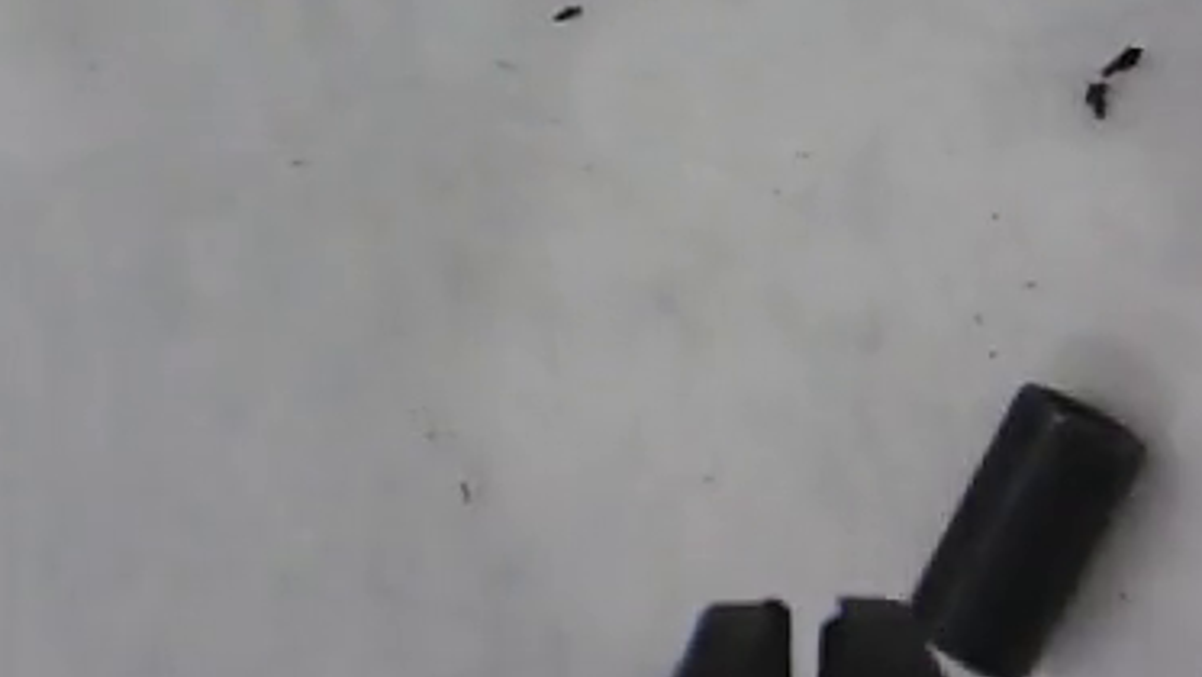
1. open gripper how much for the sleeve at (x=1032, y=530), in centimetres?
The sleeve at (x=1032, y=530) has a width of 1.8 centimetres.
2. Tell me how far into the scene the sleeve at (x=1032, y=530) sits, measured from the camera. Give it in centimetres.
In this image, the depth of the sleeve at (x=1032, y=530) is roughly 19.5 centimetres.
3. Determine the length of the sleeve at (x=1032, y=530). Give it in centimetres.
The longest measurement of the sleeve at (x=1032, y=530) is around 3.5 centimetres.
